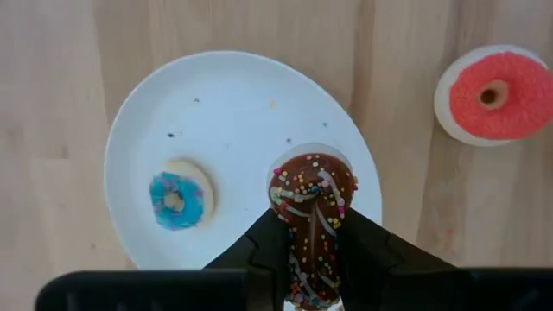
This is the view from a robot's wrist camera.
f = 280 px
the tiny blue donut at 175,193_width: 3.7 cm
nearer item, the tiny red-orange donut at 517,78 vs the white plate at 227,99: The tiny red-orange donut
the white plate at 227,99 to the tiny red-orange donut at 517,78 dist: 15.4 cm
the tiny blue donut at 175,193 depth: 19.1 cm
